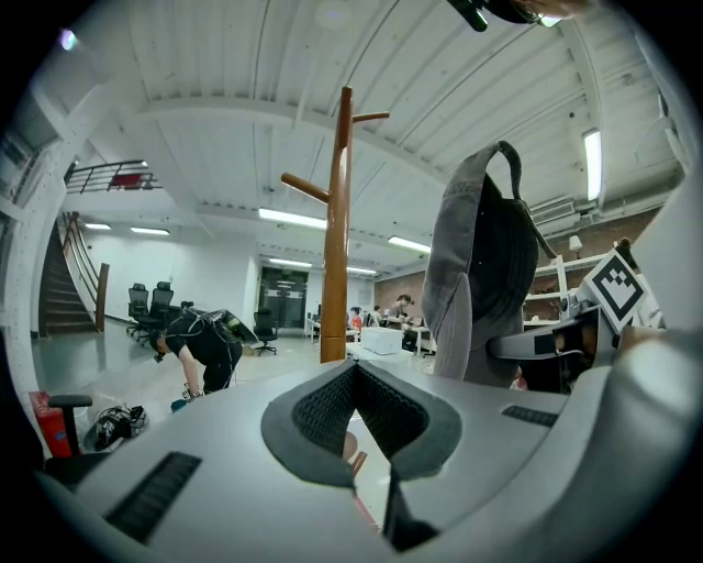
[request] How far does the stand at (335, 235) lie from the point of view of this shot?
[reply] 20.9 centimetres
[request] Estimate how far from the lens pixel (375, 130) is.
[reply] 124.4 centimetres
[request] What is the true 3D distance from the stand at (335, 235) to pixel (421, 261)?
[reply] 483.4 centimetres
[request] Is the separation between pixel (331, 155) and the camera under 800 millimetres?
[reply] nope
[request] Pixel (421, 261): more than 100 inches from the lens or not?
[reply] yep
